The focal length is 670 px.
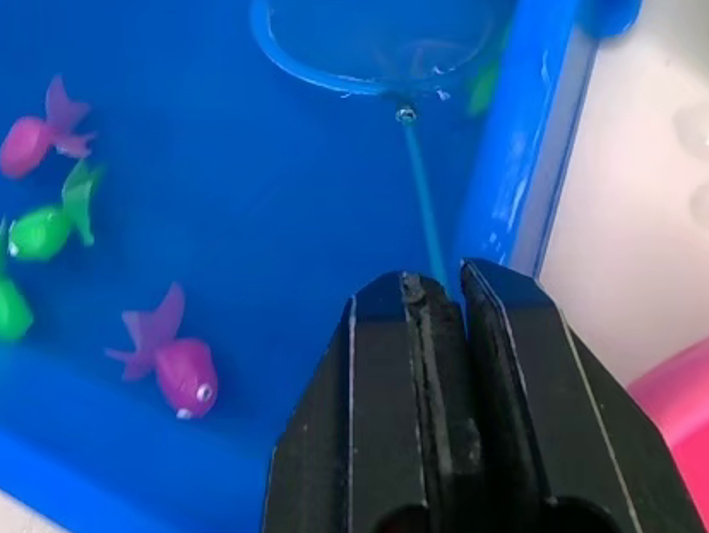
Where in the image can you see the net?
[382,29]

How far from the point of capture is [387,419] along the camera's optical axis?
0.06 m

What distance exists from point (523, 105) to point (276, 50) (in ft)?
0.33

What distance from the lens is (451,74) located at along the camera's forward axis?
0.18m

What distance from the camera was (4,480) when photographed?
0.468ft

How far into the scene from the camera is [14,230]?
224mm

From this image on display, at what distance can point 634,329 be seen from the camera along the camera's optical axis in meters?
0.17

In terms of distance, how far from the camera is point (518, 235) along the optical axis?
0.344 feet

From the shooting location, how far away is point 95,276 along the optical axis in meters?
0.22

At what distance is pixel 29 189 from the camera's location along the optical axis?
233 millimetres

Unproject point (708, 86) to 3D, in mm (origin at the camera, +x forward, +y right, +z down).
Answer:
(178, 98, -50)

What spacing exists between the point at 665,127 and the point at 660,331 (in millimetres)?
57

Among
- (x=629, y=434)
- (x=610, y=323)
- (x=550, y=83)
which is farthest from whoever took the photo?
(x=610, y=323)

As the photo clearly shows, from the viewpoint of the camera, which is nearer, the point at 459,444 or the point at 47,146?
the point at 459,444

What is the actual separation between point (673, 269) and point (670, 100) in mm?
48

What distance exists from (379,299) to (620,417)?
1.13 inches

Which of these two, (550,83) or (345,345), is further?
(550,83)

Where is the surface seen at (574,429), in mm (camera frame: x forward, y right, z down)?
(60, 20, 15)
